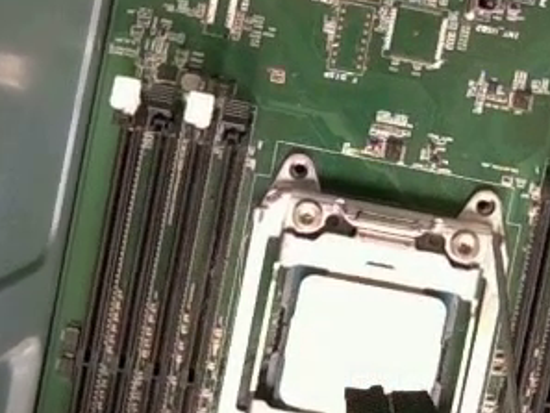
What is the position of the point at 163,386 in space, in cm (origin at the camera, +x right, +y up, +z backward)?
(-3.2, -5.2, -22.4)

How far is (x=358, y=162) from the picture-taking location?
21.5 centimetres

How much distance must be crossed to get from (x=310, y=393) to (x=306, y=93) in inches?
3.40

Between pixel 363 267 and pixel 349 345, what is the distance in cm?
2.2

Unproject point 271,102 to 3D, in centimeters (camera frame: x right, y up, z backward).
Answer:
(-0.1, 3.1, -21.4)

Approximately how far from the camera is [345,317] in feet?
0.694

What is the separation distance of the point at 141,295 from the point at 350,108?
0.267 feet

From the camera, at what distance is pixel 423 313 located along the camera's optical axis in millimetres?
210

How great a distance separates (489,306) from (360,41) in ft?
0.286

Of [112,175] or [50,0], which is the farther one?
[112,175]

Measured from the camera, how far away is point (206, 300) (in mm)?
221

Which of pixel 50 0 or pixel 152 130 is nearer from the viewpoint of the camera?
pixel 50 0

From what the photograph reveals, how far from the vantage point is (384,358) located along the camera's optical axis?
21.2 centimetres

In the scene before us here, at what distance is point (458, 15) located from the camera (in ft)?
0.680

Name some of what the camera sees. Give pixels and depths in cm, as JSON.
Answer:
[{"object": "seated cpu", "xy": [362, 332], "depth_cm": 21.2}, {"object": "cpu cover", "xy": [373, 230], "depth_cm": 21.1}]

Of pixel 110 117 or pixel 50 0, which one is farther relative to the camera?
pixel 110 117

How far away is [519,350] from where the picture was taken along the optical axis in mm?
214

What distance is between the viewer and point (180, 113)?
0.208 meters
